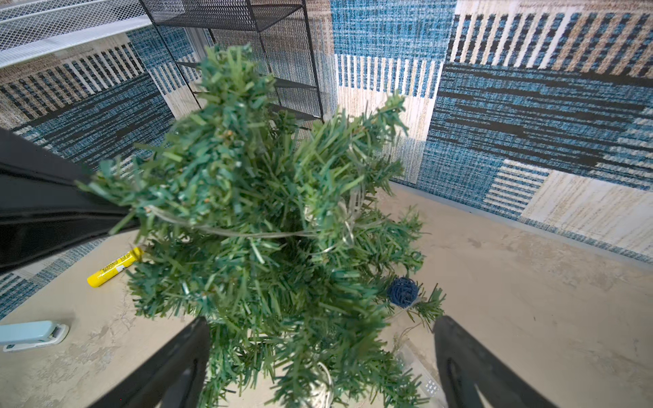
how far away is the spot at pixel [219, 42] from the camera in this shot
The depth is 61.6 centimetres.
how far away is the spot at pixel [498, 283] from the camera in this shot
The depth is 38.9 centimetres.
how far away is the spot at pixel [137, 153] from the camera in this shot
The depth is 61.9 centimetres.
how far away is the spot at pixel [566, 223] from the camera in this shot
The depth is 44.0 centimetres.
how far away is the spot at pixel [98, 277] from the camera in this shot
The depth is 46.9 centimetres.
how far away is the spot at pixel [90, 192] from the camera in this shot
The depth is 10.2 centimetres.
